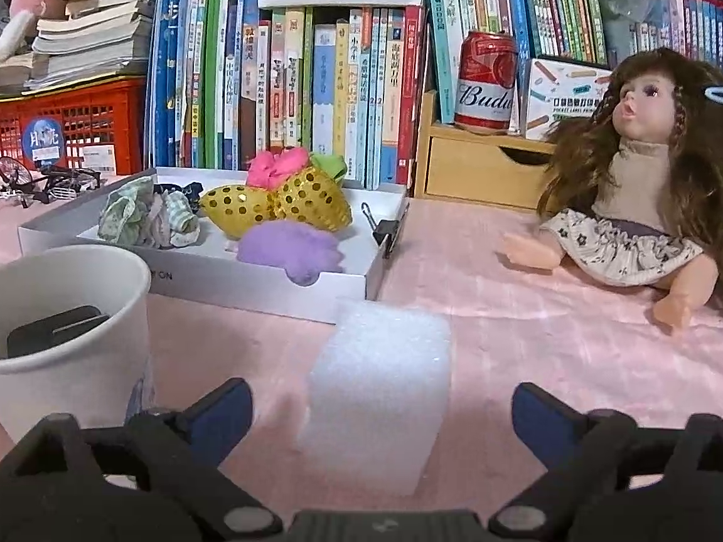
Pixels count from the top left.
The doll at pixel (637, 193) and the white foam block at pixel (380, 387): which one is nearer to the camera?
the white foam block
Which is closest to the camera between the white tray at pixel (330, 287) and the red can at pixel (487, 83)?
the white tray
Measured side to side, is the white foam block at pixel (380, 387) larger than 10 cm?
nope
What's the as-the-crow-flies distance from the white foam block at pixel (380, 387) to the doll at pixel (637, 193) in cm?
approx. 31.4 cm
